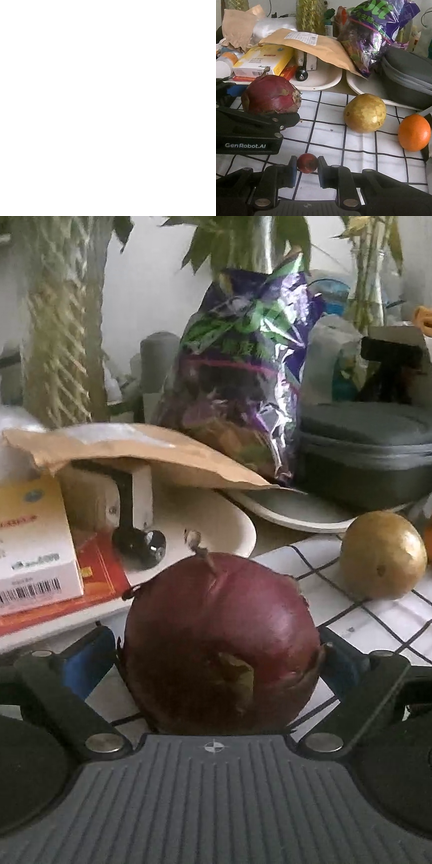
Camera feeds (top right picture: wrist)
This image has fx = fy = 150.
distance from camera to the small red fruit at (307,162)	0.120 meters.
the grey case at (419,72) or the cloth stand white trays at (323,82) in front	The grey case.
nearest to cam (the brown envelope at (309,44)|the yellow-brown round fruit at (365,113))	The yellow-brown round fruit.
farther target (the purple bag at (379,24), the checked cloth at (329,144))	The purple bag.
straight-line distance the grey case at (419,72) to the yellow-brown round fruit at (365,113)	0.126 meters.
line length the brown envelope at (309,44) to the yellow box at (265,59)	0.105 meters.
